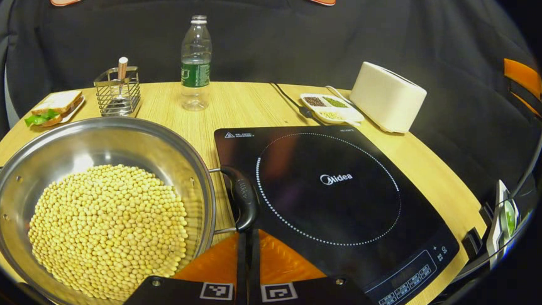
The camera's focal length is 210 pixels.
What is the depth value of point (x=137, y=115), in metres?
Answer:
0.356 m.
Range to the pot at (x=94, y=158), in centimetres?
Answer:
20.1 cm.
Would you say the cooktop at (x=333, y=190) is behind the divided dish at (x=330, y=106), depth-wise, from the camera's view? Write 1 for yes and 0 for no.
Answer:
0
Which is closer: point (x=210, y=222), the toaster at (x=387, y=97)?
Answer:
Point (x=210, y=222).
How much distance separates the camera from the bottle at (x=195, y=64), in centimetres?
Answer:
34.1 cm.
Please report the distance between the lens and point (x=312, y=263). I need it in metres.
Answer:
0.148 m.
